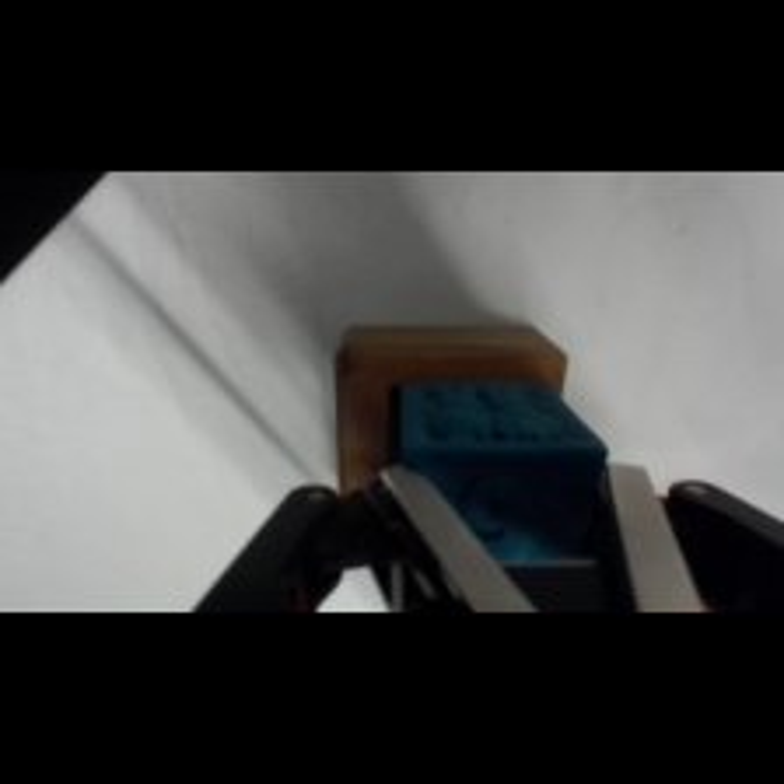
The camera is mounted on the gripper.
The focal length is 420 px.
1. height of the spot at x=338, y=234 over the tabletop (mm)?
0 mm.
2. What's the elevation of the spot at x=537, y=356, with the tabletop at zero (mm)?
37 mm.
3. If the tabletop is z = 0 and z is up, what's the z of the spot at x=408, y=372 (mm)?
39 mm.
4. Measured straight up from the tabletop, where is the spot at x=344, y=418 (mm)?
39 mm.
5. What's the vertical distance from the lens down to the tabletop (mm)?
189 mm.
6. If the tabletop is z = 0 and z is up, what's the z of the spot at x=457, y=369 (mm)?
39 mm.
